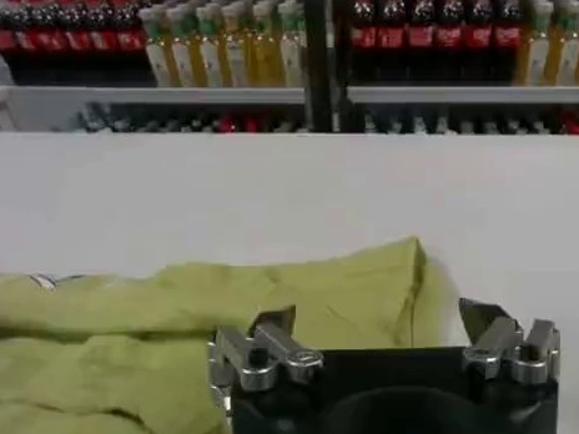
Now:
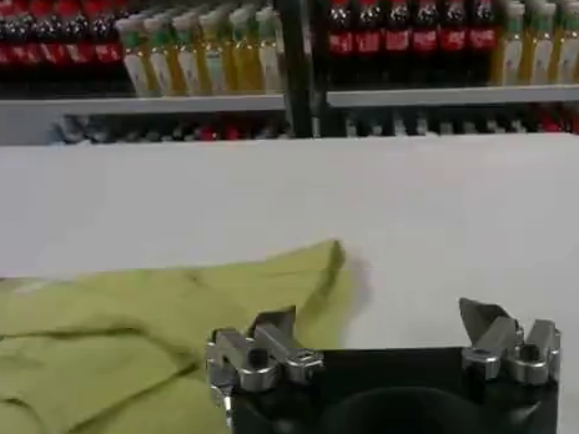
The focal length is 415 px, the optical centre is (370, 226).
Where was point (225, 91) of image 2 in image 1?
[245, 84]
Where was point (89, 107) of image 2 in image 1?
[110, 96]
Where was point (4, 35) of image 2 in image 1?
[31, 22]
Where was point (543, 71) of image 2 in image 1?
[570, 72]
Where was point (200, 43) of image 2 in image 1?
[222, 33]
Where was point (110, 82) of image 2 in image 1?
[132, 72]
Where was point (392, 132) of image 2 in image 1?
[411, 130]
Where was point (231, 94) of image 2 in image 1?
[251, 86]
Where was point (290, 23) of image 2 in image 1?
[313, 15]
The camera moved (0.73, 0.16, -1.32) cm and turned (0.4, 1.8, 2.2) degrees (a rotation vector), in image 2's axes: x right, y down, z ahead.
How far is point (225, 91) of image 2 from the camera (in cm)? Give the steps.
In image 1: (245, 84)
Lens distortion: small
With the camera's turn undone = (245, 84) rotated by (-0.4, -1.8, -2.2) degrees = (226, 91)
Disparity in x = 226 − 225 = 1 px, too small to triangulate
Depth ≈ 110.2 cm
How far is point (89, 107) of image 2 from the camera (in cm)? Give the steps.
In image 1: (110, 96)
Lens distortion: small
With the camera's turn undone = (110, 96) rotated by (-0.4, -1.8, -2.2) degrees = (87, 107)
Disparity in x = 87 − 89 = -2 px, too small to triangulate
Depth ≈ 110.1 cm
